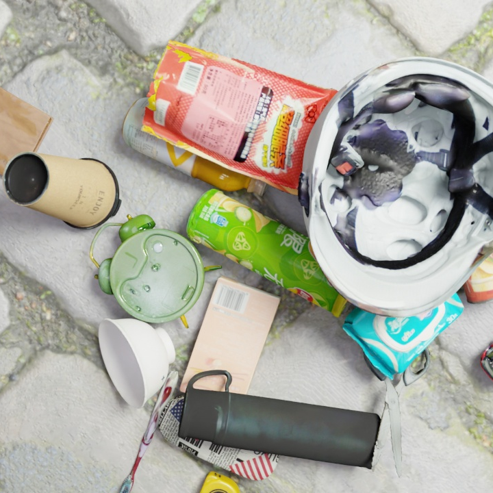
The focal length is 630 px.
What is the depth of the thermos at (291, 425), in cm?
77.2
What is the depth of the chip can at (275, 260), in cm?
75.9
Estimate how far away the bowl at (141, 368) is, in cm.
78.8
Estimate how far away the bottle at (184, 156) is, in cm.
77.6
